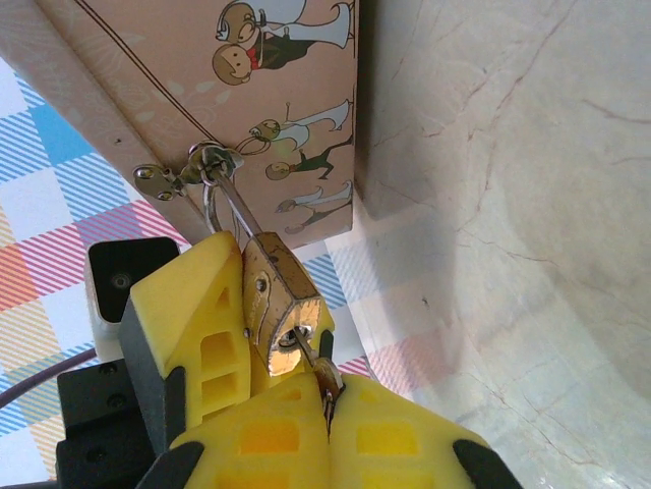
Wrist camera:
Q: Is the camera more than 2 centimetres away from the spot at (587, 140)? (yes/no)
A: Yes.
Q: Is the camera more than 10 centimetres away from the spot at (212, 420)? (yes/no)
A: No.
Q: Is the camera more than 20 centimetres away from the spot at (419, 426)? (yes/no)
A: No.
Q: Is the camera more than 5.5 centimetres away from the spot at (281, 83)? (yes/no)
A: Yes.
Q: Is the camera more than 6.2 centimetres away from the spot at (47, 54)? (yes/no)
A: Yes.
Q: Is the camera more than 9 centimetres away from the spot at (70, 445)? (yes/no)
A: Yes.
